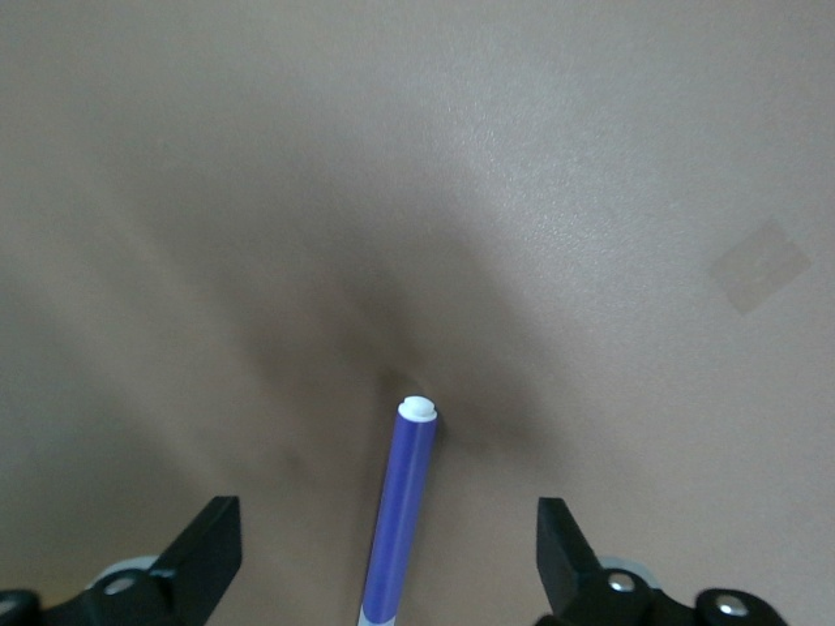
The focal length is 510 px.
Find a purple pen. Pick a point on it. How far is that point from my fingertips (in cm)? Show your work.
Where the fingertips would meet: at (389, 509), depth ~ 16.4 cm
Purple pen: at (398, 515), depth ~ 19.8 cm
Forward = object depth - fingertip depth = 19.8 - 16.4 = 3.4 cm
Right of the fingertips ~ 0.1 cm
Down from the fingertips ~ 1.5 cm
Distance = sqrt(forward**2 + right**2 + down**2) = sqrt(3.4**2 + 0.1**2 + 1.5**2) = 3.7 cm
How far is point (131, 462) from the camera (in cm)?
21.3
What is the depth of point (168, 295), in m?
0.197
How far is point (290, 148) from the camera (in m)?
0.182
